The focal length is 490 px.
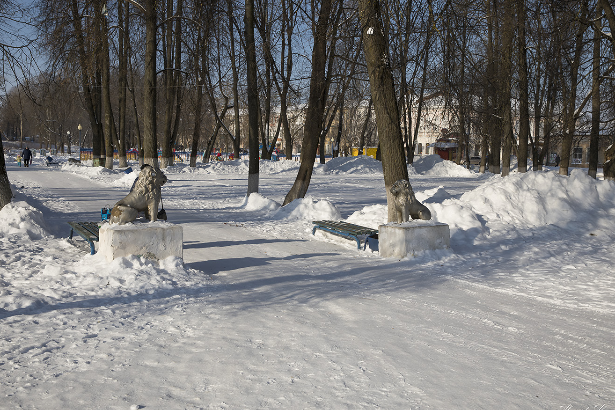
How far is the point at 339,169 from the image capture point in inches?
1342

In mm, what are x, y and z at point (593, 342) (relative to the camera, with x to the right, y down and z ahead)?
(2737, 1318, 4632)

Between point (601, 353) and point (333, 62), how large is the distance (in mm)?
11753

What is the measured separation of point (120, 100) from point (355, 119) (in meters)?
42.9

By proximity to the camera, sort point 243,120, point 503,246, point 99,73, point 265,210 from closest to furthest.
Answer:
point 503,246
point 265,210
point 99,73
point 243,120

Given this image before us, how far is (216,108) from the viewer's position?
36.4 m

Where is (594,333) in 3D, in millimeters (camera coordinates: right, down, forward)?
(2902, 1303, 4896)

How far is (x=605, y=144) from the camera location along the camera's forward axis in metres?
35.9

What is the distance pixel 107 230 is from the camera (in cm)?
591

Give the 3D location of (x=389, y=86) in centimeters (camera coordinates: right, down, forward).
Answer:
(154, -223, 916)

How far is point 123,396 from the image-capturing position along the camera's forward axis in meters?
3.15

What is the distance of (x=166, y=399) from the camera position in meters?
3.15

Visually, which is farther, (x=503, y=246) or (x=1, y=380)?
(x=503, y=246)

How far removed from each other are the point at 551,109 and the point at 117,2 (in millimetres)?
16647

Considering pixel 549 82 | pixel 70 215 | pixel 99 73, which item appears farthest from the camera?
pixel 99 73

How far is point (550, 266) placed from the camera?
7.96 metres

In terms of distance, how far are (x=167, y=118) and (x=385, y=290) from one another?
25.9m

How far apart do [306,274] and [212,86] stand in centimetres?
1207

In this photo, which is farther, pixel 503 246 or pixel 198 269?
pixel 503 246

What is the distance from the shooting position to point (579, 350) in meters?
4.43

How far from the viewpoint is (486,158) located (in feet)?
144

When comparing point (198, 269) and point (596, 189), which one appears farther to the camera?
point (596, 189)

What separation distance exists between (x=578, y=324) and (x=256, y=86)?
10915 millimetres
